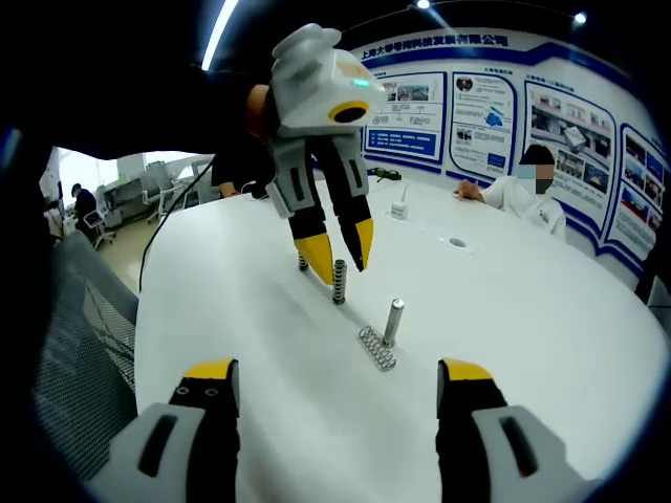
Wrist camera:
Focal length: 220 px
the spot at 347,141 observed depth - 0.175 m.
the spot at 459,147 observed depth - 1.710 m.
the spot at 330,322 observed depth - 0.243 m.
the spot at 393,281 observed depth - 0.314 m.
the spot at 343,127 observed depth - 0.154 m.
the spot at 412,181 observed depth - 1.050 m.
